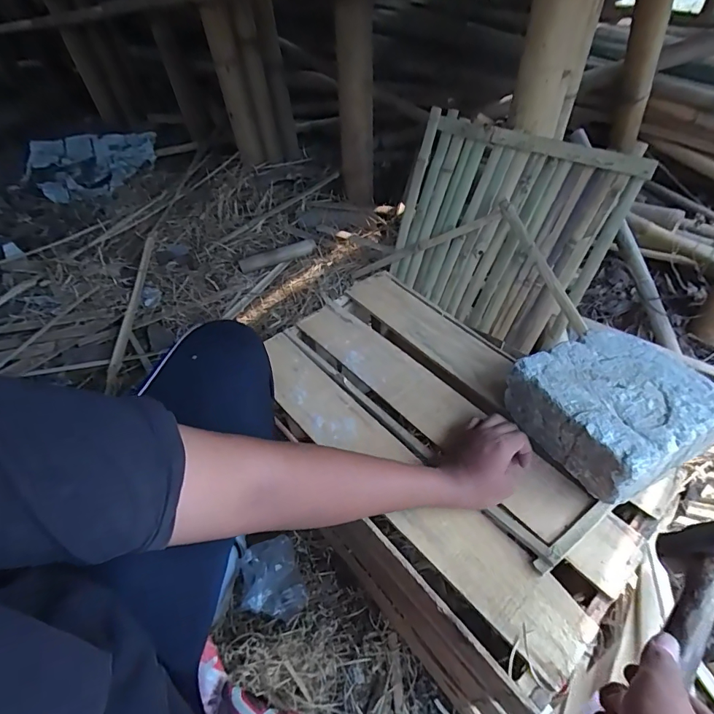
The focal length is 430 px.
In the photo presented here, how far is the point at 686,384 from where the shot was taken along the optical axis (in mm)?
529

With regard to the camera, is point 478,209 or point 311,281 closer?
point 478,209

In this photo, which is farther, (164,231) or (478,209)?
(164,231)

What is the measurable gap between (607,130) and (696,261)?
0.575 m

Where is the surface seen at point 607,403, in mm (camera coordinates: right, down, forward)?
(305, 57, 519)

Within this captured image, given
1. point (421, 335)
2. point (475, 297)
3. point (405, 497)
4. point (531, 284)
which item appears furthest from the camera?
point (475, 297)

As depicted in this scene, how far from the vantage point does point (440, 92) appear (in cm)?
157.1

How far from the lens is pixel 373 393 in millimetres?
653

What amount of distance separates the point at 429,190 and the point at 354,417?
69.7 centimetres

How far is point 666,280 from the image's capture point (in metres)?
1.173

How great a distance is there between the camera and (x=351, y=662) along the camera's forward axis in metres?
0.713

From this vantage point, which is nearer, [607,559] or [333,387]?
[607,559]

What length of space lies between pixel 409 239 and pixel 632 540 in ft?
2.765

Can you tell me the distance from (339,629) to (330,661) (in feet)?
0.157

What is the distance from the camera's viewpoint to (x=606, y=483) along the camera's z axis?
497 mm

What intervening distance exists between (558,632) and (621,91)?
1.424m

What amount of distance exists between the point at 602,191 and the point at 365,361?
612 millimetres

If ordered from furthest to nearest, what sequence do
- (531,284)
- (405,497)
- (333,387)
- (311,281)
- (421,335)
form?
(311,281) → (531,284) → (421,335) → (333,387) → (405,497)

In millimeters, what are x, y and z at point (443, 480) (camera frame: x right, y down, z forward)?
(98, 141, 484)

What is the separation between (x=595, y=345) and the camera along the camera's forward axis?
59.4cm

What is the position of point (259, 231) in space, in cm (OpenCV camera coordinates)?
(-31.2, -40.0, 136.5)

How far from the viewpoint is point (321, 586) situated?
778 millimetres

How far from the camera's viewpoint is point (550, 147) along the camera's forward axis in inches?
35.14
